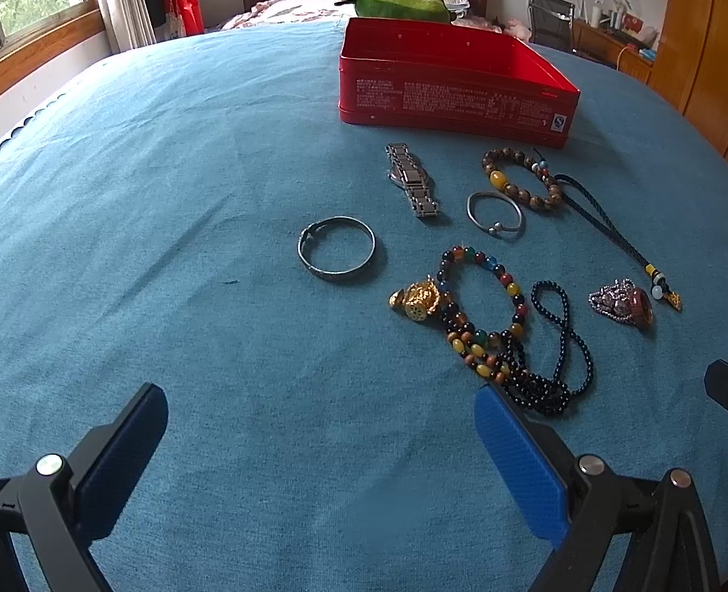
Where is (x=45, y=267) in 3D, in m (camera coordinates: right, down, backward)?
(-0.247, -0.021, -0.214)

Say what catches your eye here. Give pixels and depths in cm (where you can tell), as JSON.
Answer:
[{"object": "thin silver ring bracelet", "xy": [495, 213]}, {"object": "brown bead bracelet", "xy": [521, 180]}, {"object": "green plush toy", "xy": [399, 2], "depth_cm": 52.9}, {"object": "multicoloured bead bracelet", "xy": [481, 300]}, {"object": "open red tin box", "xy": [454, 90], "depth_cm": 30.6}, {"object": "silver bangle", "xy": [337, 249]}]

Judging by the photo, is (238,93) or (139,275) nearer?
(139,275)

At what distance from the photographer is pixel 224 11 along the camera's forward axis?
202.1cm

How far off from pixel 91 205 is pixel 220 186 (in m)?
0.125

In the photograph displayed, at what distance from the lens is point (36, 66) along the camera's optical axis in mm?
874

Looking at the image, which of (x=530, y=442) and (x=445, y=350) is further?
(x=445, y=350)

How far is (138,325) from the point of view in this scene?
0.193 metres

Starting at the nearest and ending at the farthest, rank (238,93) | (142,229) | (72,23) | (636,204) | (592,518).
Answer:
(592,518) → (142,229) → (636,204) → (238,93) → (72,23)

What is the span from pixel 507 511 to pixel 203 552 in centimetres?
14.0

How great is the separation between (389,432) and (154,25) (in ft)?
8.138

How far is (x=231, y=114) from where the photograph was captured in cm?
35.1

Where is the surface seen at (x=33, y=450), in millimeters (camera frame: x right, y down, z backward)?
(-184, 92, -136)

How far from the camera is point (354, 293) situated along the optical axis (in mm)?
217

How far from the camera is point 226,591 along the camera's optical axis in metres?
0.117

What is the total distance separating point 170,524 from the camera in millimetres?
132

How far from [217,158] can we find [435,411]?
0.878 ft

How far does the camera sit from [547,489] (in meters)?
0.067
